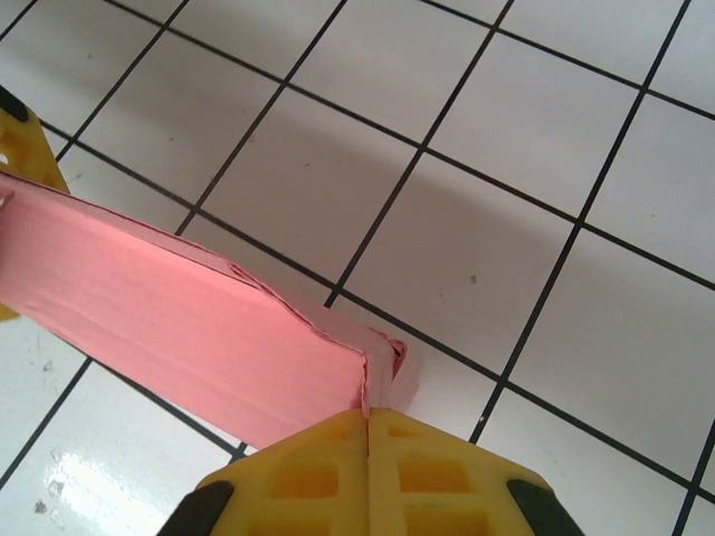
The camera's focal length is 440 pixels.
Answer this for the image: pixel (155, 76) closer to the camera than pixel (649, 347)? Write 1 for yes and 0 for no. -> 0
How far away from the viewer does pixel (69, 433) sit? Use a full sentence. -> Pixel (69, 433) appears at a camera distance of 23.3 centimetres.
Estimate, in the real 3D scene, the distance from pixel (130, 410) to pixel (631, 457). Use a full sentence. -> The vector from pixel (130, 410) to pixel (631, 457) has a length of 25.8 centimetres.
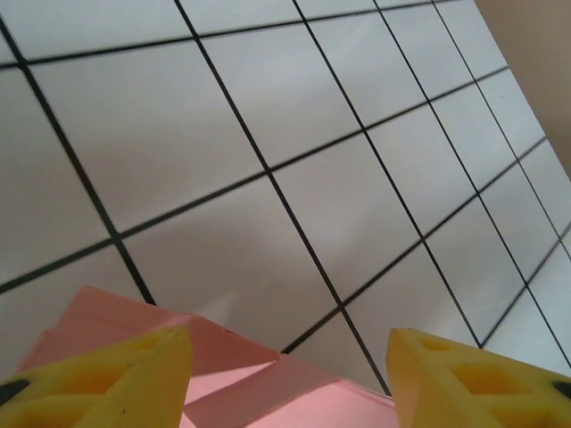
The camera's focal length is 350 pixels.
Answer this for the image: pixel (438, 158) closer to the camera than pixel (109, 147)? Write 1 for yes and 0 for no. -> 0
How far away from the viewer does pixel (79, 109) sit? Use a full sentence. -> Pixel (79, 109) appears at a camera distance of 18.4 centimetres.
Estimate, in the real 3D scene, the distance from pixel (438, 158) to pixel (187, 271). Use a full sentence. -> The vector from pixel (438, 158) to pixel (187, 271) has a length of 24.8 centimetres.
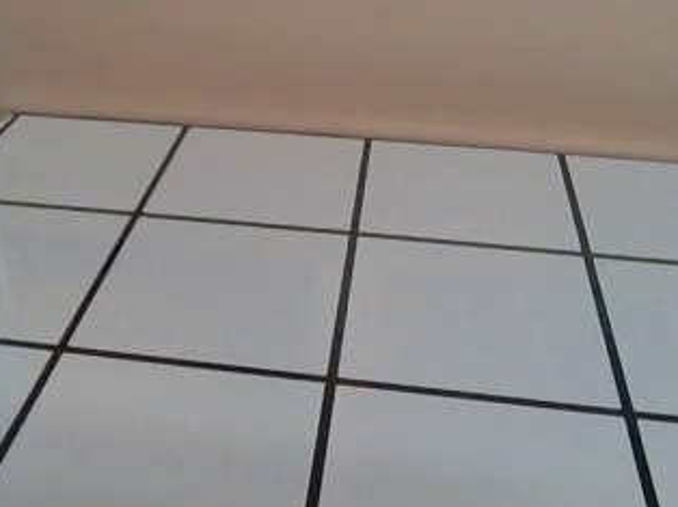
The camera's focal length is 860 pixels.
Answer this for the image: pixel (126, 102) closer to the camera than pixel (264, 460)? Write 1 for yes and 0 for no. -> 0
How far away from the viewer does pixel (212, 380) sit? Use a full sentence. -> Pixel (212, 380) appears at a camera distance of 29.4 centimetres.
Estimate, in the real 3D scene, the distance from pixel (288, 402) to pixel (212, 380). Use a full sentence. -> The vector from pixel (288, 402) to pixel (212, 380) has a length of 2.8 centimetres.
